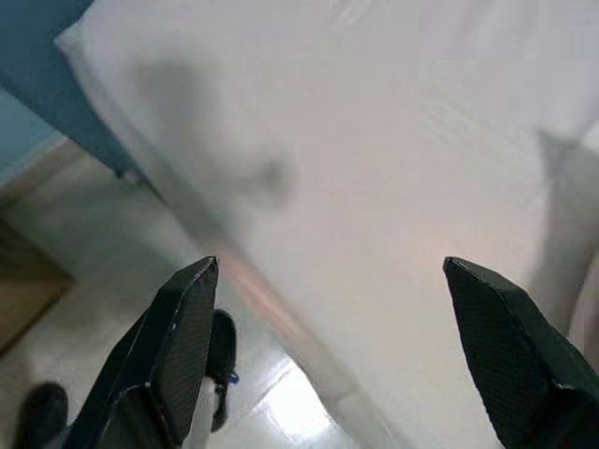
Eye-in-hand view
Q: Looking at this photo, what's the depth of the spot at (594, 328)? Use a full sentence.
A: The distance from the camera to the spot at (594, 328) is 27.8 centimetres.
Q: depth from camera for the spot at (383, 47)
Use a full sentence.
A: Looking through the camera, the spot at (383, 47) is about 36.9 centimetres away.
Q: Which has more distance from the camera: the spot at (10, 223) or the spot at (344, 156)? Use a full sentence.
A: From the camera's viewpoint, the farther of the spot at (344, 156) and the spot at (10, 223) is the spot at (10, 223).
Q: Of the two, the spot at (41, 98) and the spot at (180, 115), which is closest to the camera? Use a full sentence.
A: Measured from the camera, the closer of the spot at (41, 98) and the spot at (180, 115) is the spot at (180, 115).
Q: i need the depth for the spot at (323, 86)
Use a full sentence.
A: The distance from the camera to the spot at (323, 86) is 34.7 centimetres.
